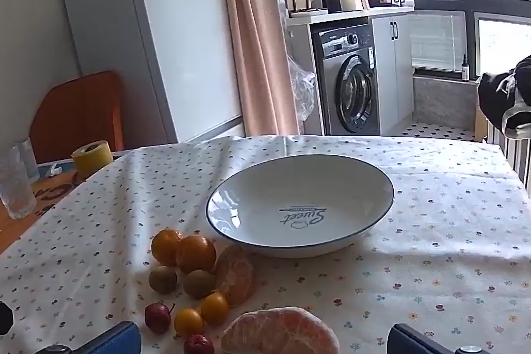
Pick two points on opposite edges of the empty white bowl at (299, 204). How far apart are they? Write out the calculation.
Physical size ≈ 20.2 cm
Edge pixels: (208, 219), (394, 193)
Size in the image = √((394 - 208)² + (219 - 193)²) = 188 px
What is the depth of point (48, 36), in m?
1.241
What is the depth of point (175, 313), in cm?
34.9
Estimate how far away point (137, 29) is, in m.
1.066
